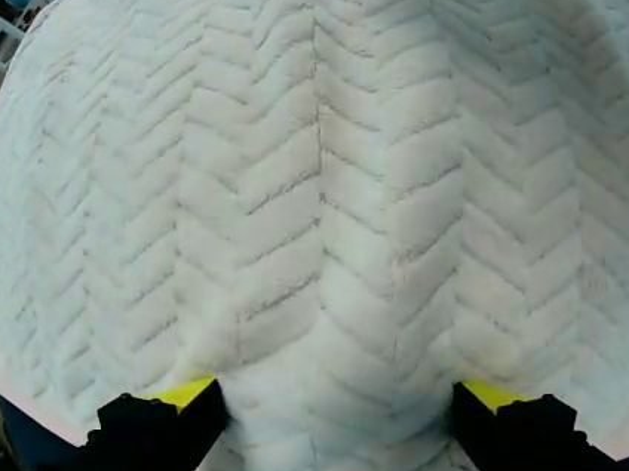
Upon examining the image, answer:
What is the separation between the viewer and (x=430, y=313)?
0.298 feet

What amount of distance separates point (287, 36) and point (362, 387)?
5.10 inches

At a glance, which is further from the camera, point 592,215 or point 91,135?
point 91,135

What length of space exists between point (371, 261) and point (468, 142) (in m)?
0.052

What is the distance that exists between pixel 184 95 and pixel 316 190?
0.066 meters

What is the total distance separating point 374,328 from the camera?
90 mm

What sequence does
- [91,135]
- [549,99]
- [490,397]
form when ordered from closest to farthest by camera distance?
[490,397]
[549,99]
[91,135]

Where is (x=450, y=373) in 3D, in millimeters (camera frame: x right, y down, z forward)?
(45, 46, 90)

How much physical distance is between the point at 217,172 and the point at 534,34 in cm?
15.0

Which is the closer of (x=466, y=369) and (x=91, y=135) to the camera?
(x=466, y=369)

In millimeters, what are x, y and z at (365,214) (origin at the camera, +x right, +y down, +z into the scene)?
(15, -7, 93)

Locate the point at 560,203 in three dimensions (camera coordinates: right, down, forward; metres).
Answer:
(0.087, -0.014, 0.087)

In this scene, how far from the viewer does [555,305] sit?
86 mm

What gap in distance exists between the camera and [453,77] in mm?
96

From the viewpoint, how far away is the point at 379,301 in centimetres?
9.0

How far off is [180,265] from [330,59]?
0.091 metres

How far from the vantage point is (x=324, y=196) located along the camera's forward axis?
96 millimetres

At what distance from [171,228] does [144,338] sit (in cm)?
4.4

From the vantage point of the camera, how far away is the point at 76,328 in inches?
4.22

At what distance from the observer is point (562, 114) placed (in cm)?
9.0

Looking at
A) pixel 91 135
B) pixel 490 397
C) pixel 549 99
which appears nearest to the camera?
pixel 490 397

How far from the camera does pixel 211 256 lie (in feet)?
0.328
